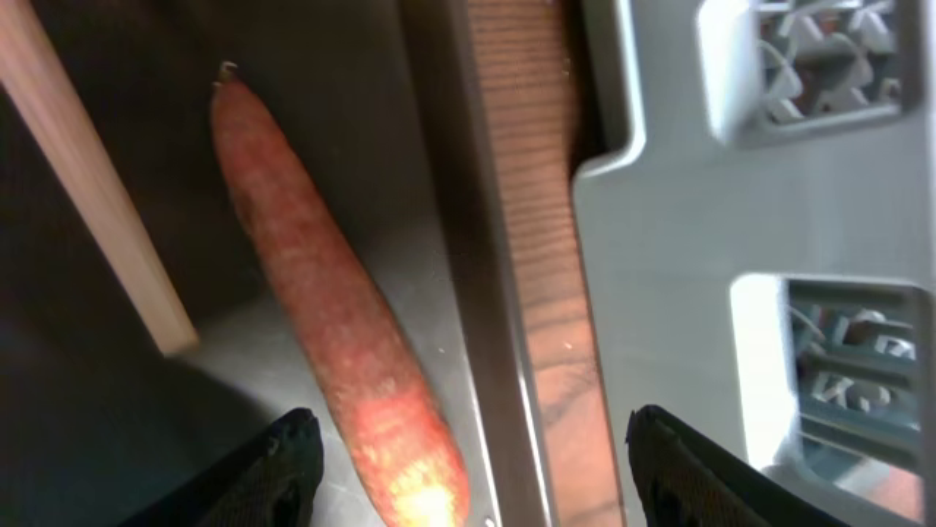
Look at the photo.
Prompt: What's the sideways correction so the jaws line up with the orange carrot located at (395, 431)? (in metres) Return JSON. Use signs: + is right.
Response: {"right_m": -0.018}

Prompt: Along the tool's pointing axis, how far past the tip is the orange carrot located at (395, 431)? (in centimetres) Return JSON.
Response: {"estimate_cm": 1.8}

